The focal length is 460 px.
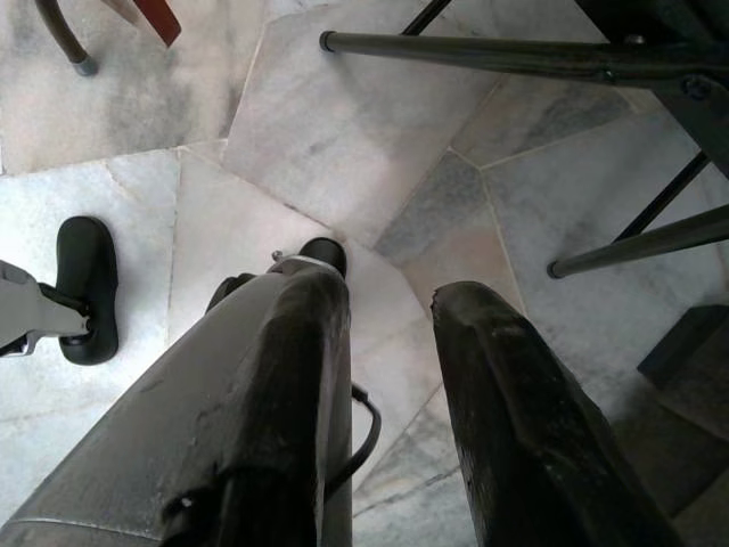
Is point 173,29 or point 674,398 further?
point 674,398

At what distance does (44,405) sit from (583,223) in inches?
31.68

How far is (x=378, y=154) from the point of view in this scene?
62.8 centimetres

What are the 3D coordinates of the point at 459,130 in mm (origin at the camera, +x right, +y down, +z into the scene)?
(138, -191, 628)

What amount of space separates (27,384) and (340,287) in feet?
2.383

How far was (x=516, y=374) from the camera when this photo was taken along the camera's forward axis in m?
0.063

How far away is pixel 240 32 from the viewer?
602 millimetres

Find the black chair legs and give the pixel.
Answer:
[513,57]

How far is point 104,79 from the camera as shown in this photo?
0.601 m

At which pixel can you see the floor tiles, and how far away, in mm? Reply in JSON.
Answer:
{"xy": [352, 147], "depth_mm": 625}

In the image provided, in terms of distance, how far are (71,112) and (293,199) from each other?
0.312m

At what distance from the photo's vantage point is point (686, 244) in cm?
36.3

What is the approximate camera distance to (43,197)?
61.7 cm

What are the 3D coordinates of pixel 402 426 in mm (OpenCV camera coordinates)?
(63, 231, 670)

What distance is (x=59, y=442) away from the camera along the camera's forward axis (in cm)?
65.2

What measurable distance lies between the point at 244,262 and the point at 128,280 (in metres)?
0.161

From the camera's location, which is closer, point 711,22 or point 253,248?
point 711,22

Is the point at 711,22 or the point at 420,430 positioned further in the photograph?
the point at 420,430

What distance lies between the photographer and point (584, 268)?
552 mm
